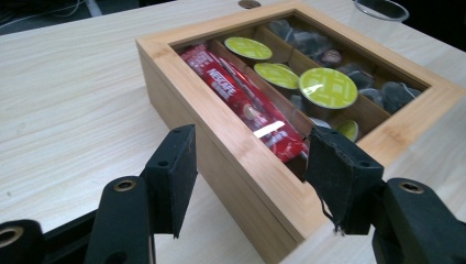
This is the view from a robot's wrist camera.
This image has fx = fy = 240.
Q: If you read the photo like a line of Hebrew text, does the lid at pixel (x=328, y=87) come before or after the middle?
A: before
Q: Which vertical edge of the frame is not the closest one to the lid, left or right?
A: left
